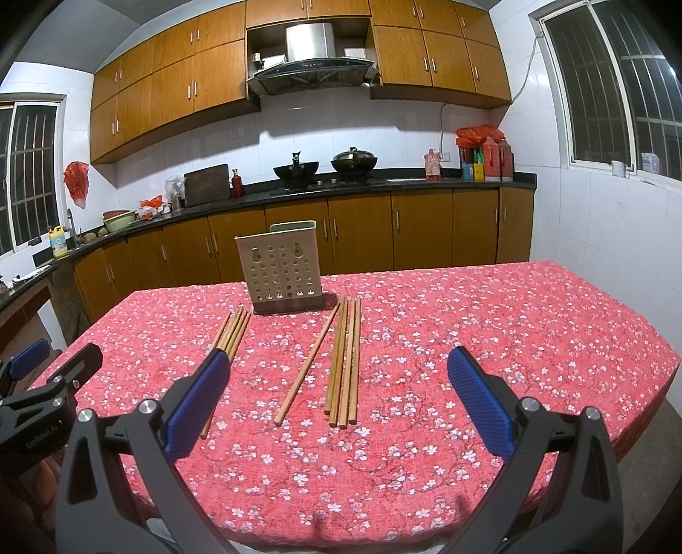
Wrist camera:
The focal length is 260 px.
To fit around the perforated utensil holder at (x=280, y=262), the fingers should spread 13.0 centimetres.
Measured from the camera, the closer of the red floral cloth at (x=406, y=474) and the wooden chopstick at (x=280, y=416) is the red floral cloth.
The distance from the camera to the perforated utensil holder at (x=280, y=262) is 42.3 centimetres.
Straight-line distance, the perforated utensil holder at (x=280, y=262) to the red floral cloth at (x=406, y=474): 35.1 centimetres.
